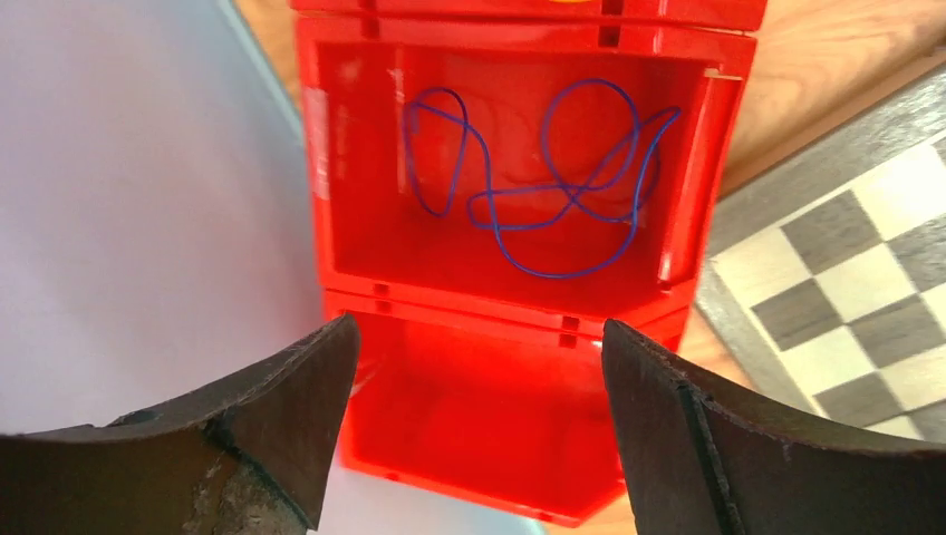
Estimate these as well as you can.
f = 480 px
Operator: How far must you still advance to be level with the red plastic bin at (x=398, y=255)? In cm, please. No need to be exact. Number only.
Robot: 8
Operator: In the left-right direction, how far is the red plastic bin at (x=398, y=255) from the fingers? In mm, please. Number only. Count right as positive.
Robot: -42
